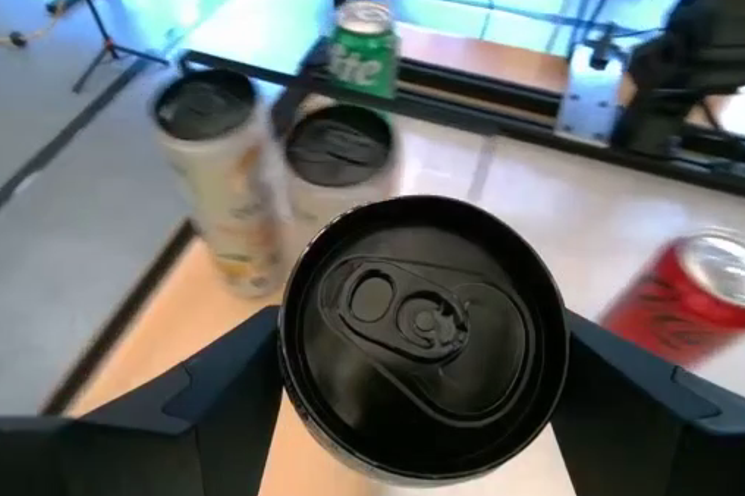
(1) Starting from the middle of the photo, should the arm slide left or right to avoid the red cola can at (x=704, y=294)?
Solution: Left.
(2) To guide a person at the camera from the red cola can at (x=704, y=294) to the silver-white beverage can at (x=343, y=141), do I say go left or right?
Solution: Left.
